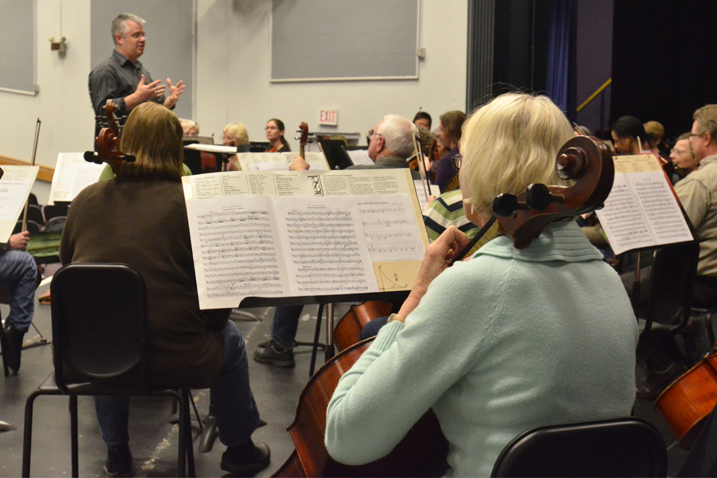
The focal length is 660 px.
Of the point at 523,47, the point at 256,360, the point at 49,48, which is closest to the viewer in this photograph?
the point at 256,360

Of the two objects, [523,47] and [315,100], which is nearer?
[523,47]

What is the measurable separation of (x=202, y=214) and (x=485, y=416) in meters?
1.10

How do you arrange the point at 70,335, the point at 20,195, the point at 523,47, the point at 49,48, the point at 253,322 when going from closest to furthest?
1. the point at 70,335
2. the point at 20,195
3. the point at 253,322
4. the point at 523,47
5. the point at 49,48

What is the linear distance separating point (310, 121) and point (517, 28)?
3.34 meters

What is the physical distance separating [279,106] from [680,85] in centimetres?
466

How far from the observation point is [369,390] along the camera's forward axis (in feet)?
3.31

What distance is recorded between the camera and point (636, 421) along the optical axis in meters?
1.01

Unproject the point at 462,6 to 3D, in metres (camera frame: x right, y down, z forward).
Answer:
(1.13, -2.51, 7.16)

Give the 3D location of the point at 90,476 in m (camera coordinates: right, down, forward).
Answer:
(-0.93, 0.83, 2.30)

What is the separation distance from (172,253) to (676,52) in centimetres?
680

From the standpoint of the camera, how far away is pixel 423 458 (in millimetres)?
1267

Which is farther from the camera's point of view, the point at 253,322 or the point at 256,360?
the point at 253,322

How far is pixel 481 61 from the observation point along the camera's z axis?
5910mm

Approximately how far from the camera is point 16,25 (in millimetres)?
7828

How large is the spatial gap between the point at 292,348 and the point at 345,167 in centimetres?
127

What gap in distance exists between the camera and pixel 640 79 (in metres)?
7.27

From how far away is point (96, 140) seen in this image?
6.59ft

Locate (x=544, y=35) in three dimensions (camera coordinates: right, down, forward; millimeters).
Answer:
(1543, -1687, 5480)

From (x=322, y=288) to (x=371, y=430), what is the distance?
851 mm

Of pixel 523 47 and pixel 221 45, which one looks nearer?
pixel 523 47

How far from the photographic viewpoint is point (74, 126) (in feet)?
25.7

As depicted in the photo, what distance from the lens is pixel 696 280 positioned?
3.21 m
